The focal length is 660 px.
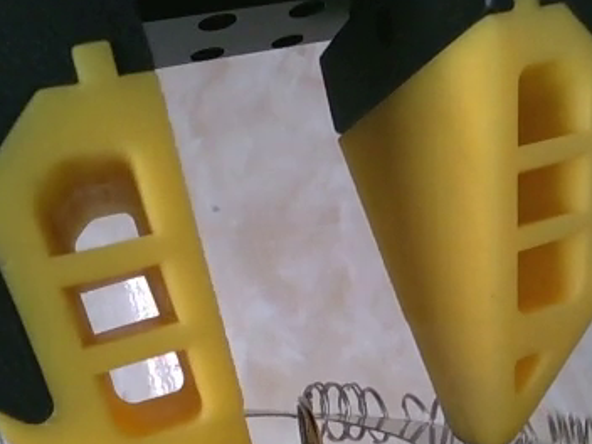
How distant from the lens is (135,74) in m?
0.07

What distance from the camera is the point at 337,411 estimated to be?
0.34 m

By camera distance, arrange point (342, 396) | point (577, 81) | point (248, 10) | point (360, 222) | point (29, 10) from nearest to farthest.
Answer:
point (29, 10)
point (577, 81)
point (248, 10)
point (342, 396)
point (360, 222)

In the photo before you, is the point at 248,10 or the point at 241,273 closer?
the point at 248,10

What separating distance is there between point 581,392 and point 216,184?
0.761ft

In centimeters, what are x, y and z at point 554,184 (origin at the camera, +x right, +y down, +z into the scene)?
(3.7, -0.5, 9.3)

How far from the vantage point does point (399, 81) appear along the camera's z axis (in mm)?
104

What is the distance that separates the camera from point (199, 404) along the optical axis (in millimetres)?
80

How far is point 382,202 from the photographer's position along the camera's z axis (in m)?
0.12

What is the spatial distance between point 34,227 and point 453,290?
0.193 feet

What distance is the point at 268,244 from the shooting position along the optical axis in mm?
380

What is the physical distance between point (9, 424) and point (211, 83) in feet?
1.19

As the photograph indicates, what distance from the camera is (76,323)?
0.241 ft

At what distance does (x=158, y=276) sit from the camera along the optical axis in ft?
0.25

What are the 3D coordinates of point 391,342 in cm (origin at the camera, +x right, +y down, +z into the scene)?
(5.1, 6.4, 34.6)

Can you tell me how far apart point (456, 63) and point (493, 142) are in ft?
0.04

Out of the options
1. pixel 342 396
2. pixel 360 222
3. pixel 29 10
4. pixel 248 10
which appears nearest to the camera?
pixel 29 10

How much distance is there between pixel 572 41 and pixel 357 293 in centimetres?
28.2

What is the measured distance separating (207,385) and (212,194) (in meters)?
0.32

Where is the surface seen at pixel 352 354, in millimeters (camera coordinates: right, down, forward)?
(30, 71, 350)

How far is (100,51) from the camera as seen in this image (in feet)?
0.22

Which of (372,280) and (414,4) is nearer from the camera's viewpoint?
(414,4)

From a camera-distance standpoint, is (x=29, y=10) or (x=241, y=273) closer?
(x=29, y=10)
